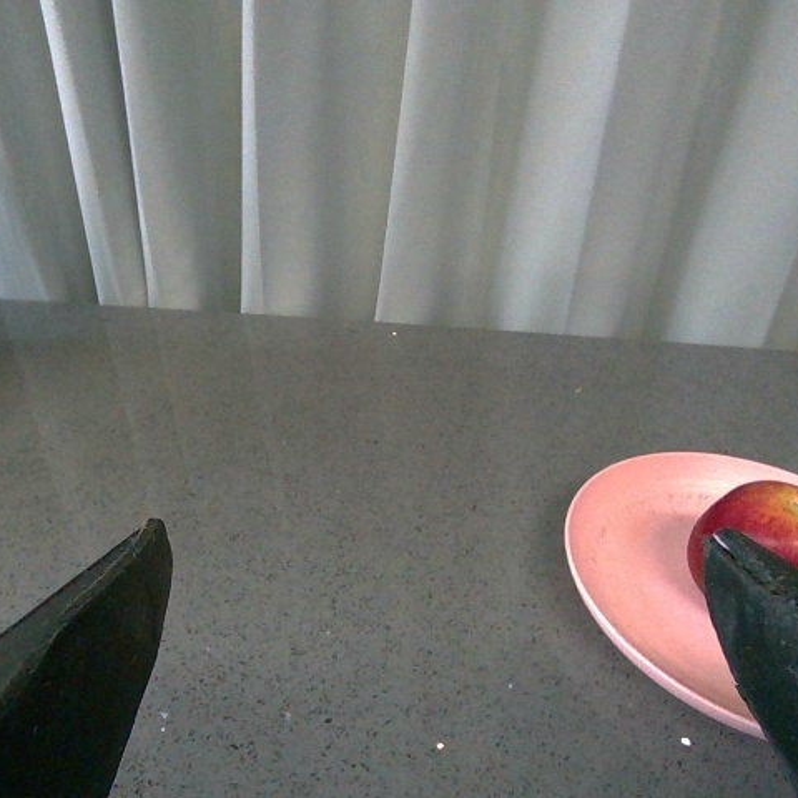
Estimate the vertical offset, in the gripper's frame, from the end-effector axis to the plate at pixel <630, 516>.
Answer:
Down by 22.7 centimetres.
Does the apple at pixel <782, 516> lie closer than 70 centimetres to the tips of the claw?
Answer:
Yes.
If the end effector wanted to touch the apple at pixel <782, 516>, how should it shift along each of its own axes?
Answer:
Right by 21.9 centimetres, then down by 16.3 centimetres, then forward by 20.7 centimetres.
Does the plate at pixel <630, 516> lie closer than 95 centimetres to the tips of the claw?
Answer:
Yes.
